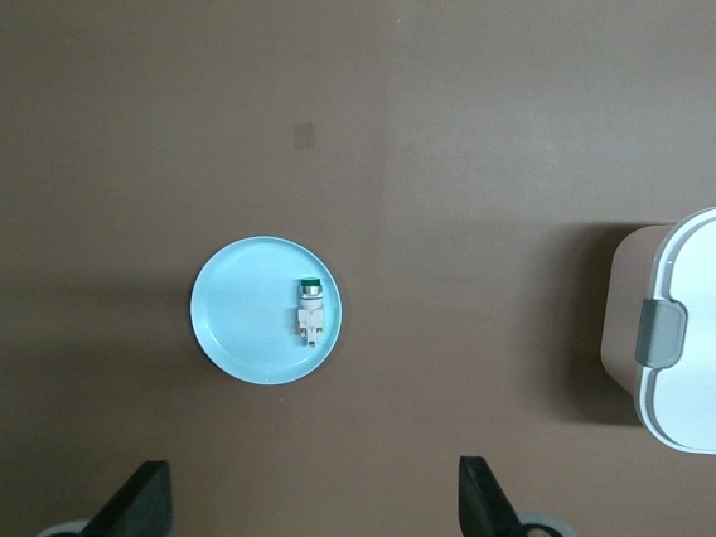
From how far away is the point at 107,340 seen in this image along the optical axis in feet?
2.020

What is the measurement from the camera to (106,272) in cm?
60.5

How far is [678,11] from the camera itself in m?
0.569

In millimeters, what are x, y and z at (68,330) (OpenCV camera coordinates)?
(-372, 80, 614)

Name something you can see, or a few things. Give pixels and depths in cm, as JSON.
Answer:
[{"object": "light blue plate", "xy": [238, 319], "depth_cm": 60.8}, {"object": "white-and-green component", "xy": [309, 310], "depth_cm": 57.8}, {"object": "white box", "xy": [697, 343], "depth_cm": 45.7}]

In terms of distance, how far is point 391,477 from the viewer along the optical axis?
0.638 meters

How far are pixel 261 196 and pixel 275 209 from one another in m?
0.023

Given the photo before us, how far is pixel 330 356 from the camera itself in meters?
0.618

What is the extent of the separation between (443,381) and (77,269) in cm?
48.4

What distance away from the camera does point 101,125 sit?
22.97 inches

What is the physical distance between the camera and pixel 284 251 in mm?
594

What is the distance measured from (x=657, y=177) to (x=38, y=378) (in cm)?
81.8

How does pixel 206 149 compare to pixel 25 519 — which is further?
pixel 25 519

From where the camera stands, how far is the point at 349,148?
58.7cm

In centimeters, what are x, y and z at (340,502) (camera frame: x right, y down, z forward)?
(-2.3, 31.4, 64.3)

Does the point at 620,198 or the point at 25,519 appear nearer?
the point at 620,198

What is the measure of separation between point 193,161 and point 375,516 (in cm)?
51.6
